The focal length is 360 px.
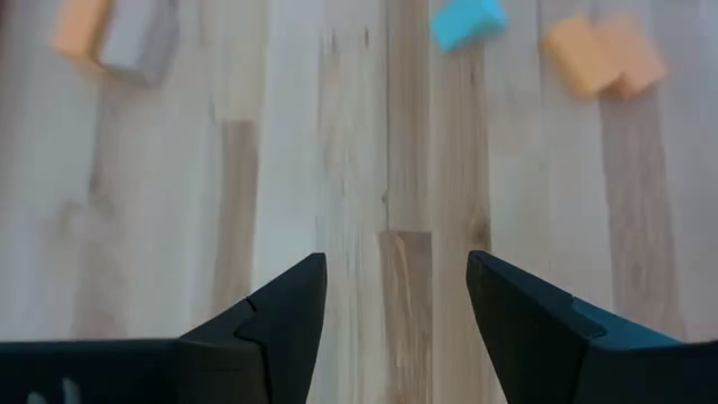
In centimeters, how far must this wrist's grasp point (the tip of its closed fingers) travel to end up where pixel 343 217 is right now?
16.6

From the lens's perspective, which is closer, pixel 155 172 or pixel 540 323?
pixel 540 323

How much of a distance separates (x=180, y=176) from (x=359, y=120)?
0.146 metres

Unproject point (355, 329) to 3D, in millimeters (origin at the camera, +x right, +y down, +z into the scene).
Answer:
(-6, 89, 261)

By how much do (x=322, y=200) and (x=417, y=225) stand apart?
0.074 metres

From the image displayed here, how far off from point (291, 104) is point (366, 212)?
10.4cm

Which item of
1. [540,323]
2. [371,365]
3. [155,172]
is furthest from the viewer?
[155,172]

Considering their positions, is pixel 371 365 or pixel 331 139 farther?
pixel 331 139

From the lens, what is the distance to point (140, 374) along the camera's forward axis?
36 millimetres

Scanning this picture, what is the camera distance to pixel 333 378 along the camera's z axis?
0.841 feet

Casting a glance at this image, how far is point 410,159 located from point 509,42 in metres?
0.128

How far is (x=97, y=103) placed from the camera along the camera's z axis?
29.0cm

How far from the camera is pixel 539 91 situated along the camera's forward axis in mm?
285

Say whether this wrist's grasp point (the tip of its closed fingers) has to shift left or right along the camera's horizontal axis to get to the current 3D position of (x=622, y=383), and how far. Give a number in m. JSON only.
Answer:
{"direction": "right", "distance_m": 0.026}

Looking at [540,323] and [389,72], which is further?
[389,72]

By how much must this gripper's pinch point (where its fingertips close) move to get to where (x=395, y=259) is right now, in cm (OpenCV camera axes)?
(1.4, 2.0, 15.8)

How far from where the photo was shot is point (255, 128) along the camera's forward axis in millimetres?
285

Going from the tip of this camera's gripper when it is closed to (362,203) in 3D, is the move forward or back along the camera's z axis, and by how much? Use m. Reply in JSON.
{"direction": "forward", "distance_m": 0.165}

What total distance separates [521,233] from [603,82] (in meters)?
0.129

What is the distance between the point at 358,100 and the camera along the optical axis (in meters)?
0.286

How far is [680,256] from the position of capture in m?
0.264

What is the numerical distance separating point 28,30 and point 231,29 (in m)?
0.170

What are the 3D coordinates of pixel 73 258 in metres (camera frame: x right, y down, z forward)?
(-0.218, 0.040, 0.272)

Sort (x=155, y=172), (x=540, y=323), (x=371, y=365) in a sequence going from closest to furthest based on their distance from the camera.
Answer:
(x=540, y=323) < (x=371, y=365) < (x=155, y=172)

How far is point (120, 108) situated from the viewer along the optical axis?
28.9 cm

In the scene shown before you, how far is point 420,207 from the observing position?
10.76 inches

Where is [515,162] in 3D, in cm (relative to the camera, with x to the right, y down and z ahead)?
(11.7, -3.3, 27.7)
